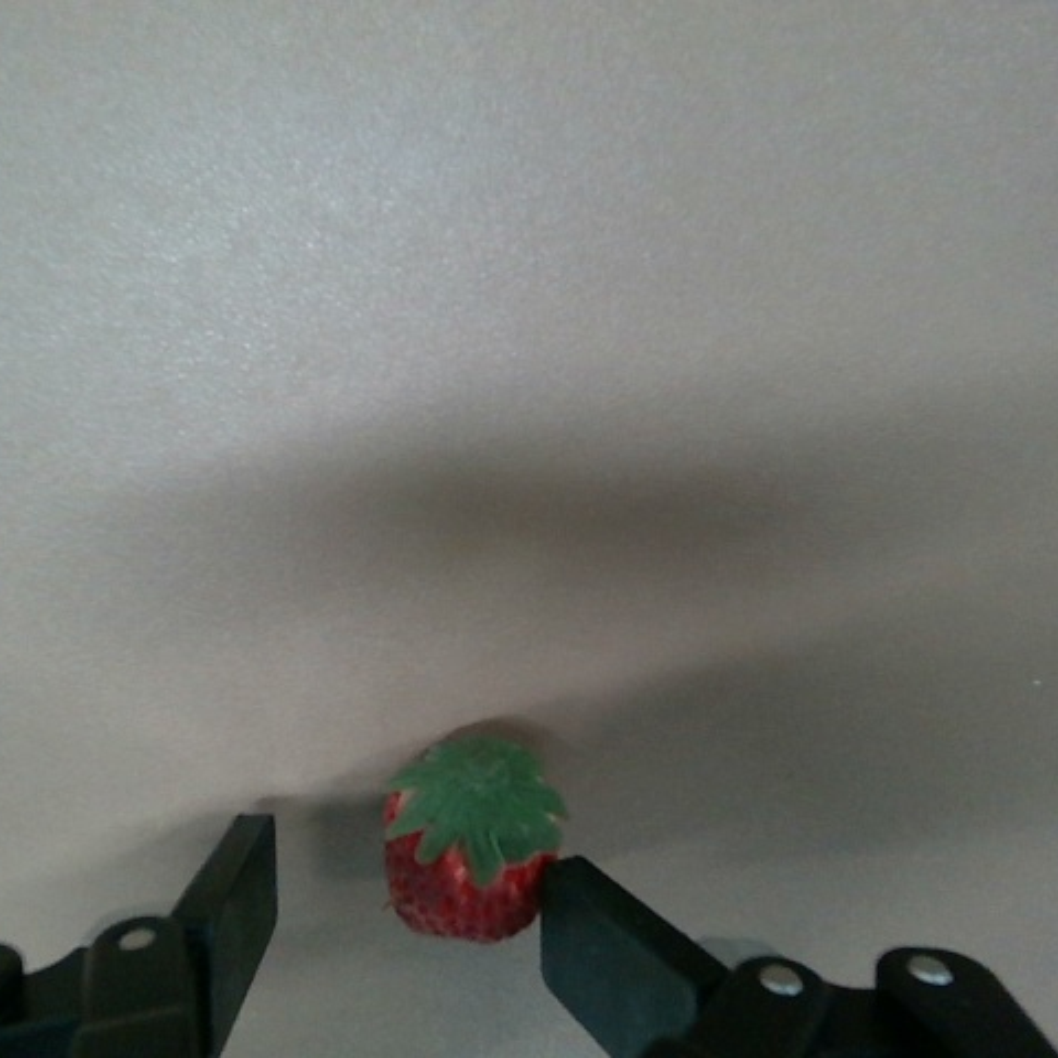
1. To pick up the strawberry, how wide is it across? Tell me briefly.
In reality, the strawberry is 1.2 in wide.
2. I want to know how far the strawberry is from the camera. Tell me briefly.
The distance from the camera to the strawberry is 5.4 in.
